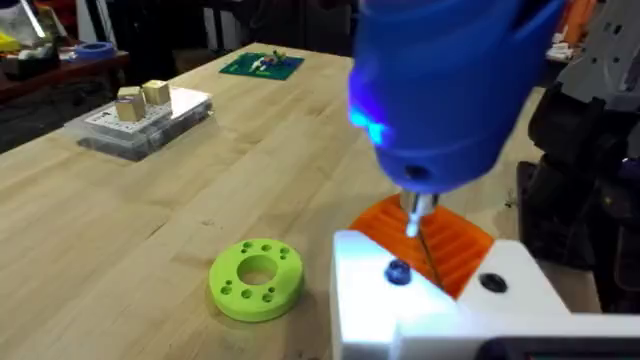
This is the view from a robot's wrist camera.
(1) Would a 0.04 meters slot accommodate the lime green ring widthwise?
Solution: No
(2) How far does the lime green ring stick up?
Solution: 0.021 meters
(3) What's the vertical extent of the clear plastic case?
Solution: 0.036 meters
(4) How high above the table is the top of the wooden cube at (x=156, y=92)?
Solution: 0.065 meters
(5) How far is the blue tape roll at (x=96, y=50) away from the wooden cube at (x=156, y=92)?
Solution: 0.951 meters
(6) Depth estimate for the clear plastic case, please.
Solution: 0.542 meters
